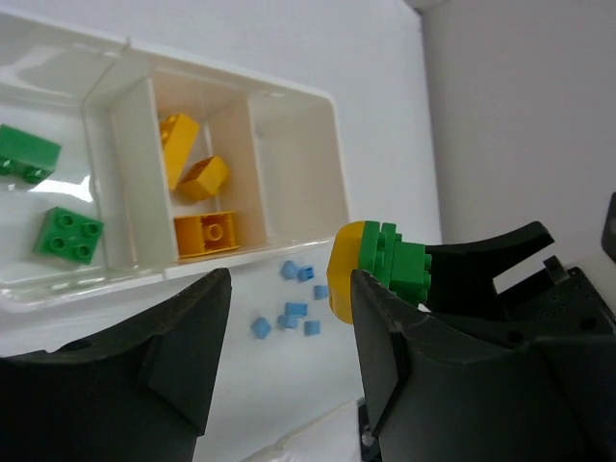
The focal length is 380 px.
- Once the picture is given a quarter turn to the right, is the yellow brick at pixel x=202, y=183 positioned higher or lower than the green lego at pixel x=69, y=235?
- lower
- If an object at the centre and the white tray at pixel x=94, y=93 were listed from left to right, would the white tray at pixel x=94, y=93 be listed after or before the centre object?
- before
- To shift a digital zoom from framing the green lego at pixel x=69, y=235 to framing the yellow brick at pixel x=202, y=183, which horizontal direction must the view pan in the image, right or left?
- right
- If the image were rotated 180 degrees, which side would the white tray at pixel x=94, y=93 be on, right or left?
- right
